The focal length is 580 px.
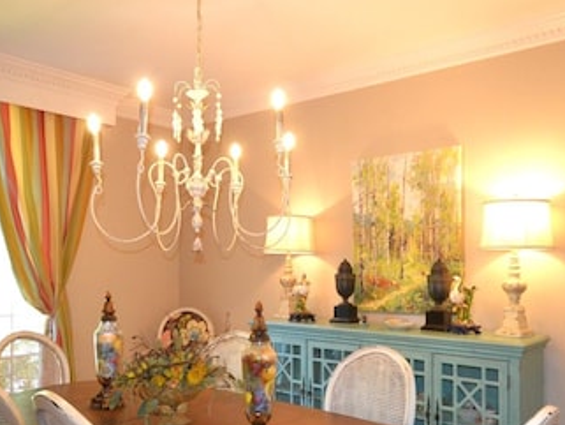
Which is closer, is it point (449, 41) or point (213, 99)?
point (449, 41)

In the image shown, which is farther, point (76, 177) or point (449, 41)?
point (76, 177)

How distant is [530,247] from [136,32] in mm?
2410

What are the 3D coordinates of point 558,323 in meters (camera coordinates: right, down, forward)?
(1.47, 0.59, 3.04)

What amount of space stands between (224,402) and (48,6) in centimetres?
215

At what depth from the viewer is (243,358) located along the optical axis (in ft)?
6.02

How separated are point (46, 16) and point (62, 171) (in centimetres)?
129

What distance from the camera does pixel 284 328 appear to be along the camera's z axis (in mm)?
3634

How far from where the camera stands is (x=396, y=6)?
118 inches

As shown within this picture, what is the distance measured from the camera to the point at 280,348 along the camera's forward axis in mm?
3673

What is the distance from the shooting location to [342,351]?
3.38m

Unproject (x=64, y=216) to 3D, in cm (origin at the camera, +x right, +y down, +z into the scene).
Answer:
(-156, 3, 411)

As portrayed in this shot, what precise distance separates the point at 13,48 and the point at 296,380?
2662 millimetres

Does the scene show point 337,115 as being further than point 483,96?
Yes

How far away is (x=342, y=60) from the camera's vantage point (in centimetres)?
377

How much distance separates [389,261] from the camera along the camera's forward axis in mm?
3652

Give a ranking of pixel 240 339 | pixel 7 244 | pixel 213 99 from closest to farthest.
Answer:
pixel 240 339 → pixel 7 244 → pixel 213 99

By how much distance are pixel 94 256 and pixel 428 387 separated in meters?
2.62

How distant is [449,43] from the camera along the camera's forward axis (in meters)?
3.45

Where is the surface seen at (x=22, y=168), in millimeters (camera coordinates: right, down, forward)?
(-1753, -287, 3901)

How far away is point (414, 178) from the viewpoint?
11.8 feet

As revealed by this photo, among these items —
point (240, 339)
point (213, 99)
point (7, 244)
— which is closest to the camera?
point (240, 339)

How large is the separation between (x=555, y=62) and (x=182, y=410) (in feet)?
8.53
